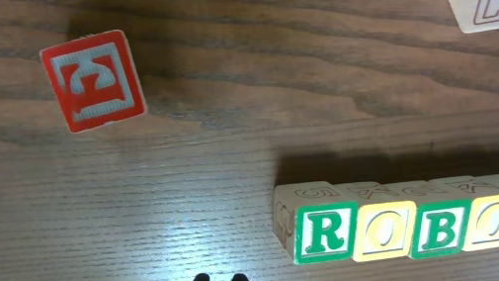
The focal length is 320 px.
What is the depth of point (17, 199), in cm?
14.9
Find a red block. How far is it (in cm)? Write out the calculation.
Location: (89, 63)
Edges: (81, 39), (106, 122)
Size in the image = sqrt((106 - 81)^2 + (122 - 39)^2) = 87 px
Real size: about 2.9 cm
Distance = focal length * real size / size in the image = 320 * 2.9 / 87 = 10.7 cm
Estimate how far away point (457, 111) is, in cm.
17.3
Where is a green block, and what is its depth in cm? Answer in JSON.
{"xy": [443, 216], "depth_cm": 15.4}
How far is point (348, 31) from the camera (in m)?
0.151
